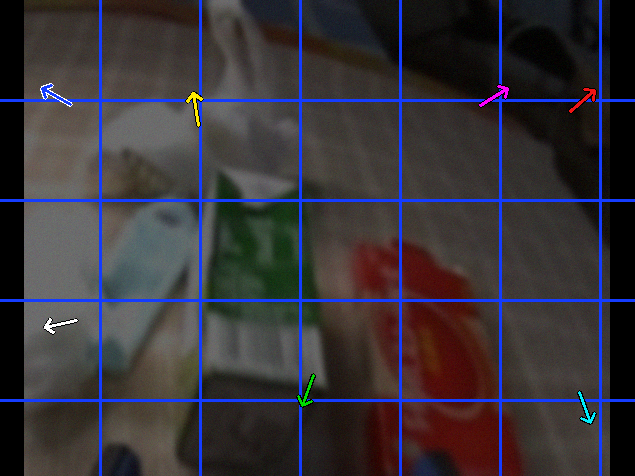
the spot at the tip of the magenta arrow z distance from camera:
187.6 cm
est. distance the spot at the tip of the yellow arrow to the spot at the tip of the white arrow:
26.9 cm
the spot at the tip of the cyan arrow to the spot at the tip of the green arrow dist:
23.1 cm
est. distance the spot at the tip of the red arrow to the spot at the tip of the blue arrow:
98.0 cm
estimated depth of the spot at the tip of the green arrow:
17.8 cm
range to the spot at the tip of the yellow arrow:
41.0 cm
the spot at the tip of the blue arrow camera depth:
35.3 cm
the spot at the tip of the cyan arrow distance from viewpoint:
30.7 cm
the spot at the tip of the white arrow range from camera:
18.4 cm
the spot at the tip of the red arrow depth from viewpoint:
96.2 cm
